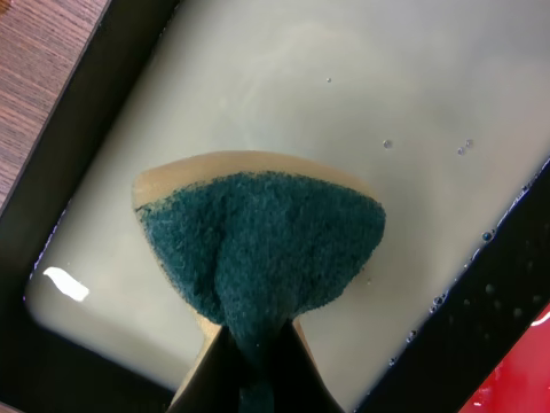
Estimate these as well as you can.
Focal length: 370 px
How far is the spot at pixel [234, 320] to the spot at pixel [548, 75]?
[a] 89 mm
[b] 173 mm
b
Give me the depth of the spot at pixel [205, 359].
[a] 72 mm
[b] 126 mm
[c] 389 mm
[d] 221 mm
a
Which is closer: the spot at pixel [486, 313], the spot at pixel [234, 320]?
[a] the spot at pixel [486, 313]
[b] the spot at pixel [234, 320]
b
